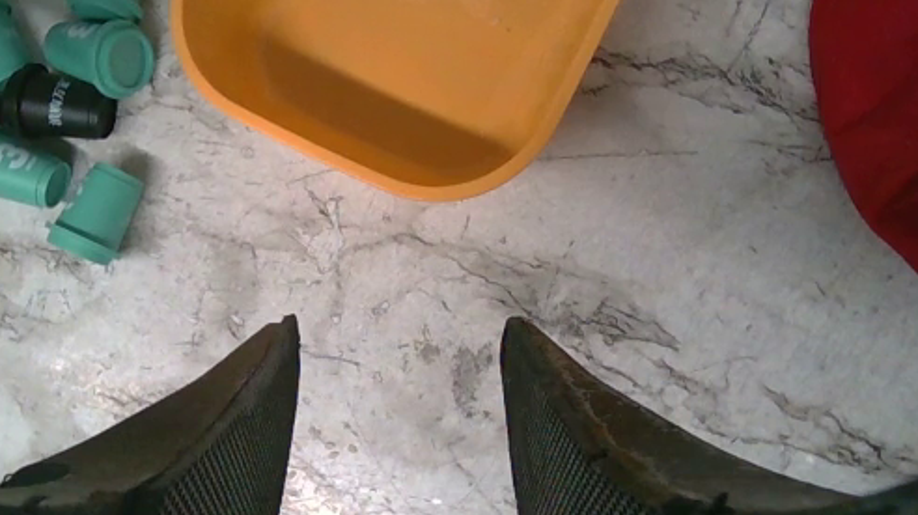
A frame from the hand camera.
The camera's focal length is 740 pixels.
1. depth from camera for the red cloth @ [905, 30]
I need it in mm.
295
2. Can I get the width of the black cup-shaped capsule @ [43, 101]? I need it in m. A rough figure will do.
0.03
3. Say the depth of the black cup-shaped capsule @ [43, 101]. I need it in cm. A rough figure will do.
34
